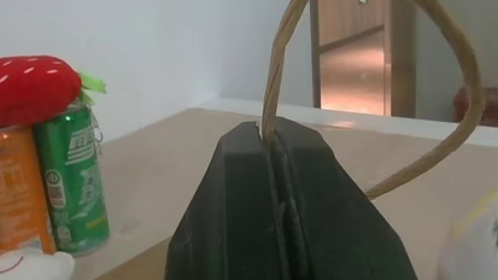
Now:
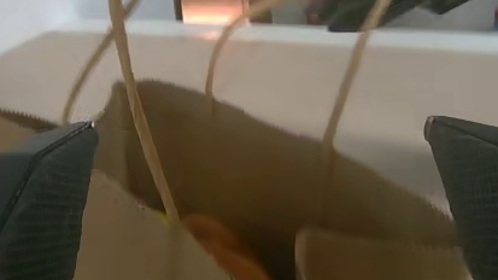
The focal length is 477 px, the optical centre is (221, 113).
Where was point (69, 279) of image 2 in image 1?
on the gripper
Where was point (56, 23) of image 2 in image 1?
[197, 102]
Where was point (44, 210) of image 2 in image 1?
on the gripper
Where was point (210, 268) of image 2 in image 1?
out of view
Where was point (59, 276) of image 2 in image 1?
on the gripper
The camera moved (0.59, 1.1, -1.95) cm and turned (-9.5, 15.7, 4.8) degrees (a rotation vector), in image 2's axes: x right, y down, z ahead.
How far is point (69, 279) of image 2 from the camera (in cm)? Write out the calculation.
Match in image 1: it moves with the camera, so can't triangulate
Estimated depth ≈ 8.2 cm
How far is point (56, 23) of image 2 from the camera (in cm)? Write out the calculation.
Match in image 1: (197, 102)
Lens distortion: small
With the camera's turn undone = (197, 102) rotated by (9.5, -15.7, -4.8) degrees = (54, 27)
Disparity in y = 27 - 23 = 4 px, too small to triangulate
Estimated depth ≈ 88.6 cm
